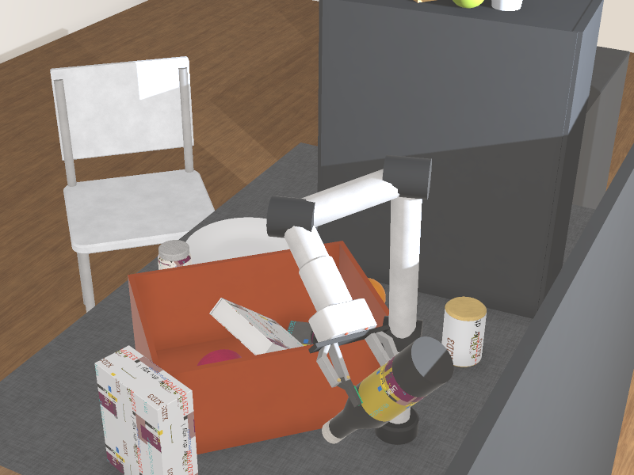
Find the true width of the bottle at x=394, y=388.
about 0.2 feet
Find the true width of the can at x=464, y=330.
about 0.2 feet
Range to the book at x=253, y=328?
about 5.3 feet
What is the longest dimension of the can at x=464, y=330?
about 0.4 feet
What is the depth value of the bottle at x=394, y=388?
about 3.8 feet
